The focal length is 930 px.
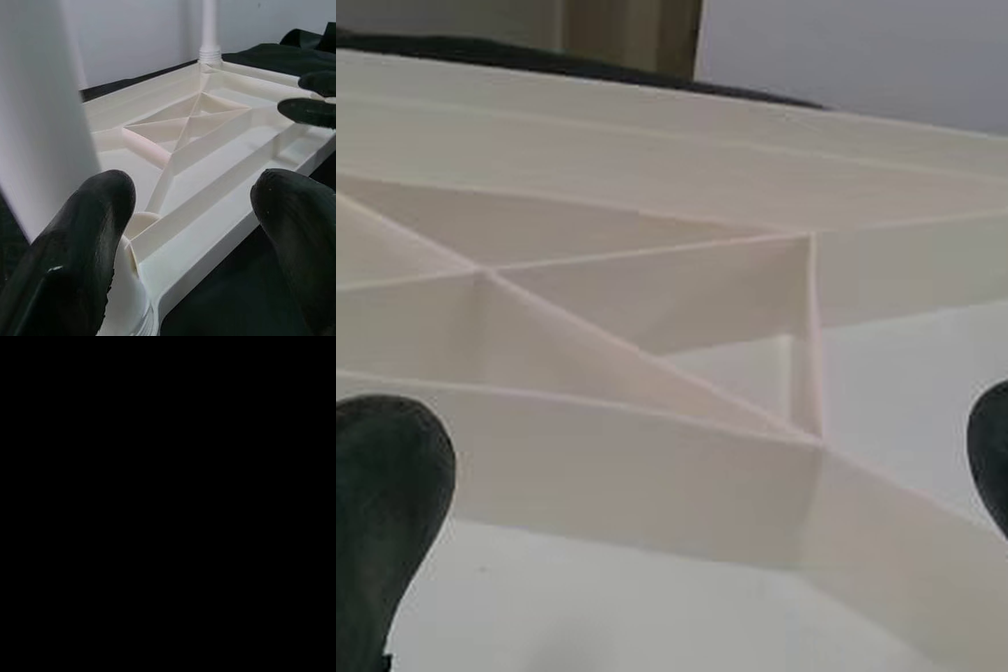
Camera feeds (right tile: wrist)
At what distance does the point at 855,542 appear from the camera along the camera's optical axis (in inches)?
6.81

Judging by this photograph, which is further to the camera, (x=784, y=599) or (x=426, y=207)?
(x=426, y=207)

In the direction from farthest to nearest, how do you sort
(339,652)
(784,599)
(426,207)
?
(426,207)
(784,599)
(339,652)

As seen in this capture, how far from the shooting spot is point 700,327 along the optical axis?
25.2 centimetres

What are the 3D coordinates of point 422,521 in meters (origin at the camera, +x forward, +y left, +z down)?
(0.093, 0.025, 0.019)

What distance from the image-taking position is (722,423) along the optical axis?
0.189 meters

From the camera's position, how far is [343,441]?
82mm

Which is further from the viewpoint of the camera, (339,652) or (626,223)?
(626,223)

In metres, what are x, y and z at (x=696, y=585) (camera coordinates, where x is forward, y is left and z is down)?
(0.175, -0.005, 0.047)

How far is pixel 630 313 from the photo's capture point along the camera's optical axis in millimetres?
244

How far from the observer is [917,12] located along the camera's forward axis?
467 millimetres

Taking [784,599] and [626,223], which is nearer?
[784,599]

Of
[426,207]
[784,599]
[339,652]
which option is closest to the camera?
[339,652]

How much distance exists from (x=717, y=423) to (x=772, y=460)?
1.7 centimetres

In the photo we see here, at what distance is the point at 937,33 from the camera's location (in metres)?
0.466

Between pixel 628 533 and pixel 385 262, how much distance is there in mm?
116

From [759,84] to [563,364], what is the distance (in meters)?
0.345

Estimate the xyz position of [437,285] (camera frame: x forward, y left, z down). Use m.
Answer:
(0.217, 0.055, -0.012)

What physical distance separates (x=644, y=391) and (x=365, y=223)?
0.103 m

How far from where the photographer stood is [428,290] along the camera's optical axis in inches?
8.52

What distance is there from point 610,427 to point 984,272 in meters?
0.156

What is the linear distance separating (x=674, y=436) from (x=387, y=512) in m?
0.096

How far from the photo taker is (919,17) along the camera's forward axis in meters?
0.468
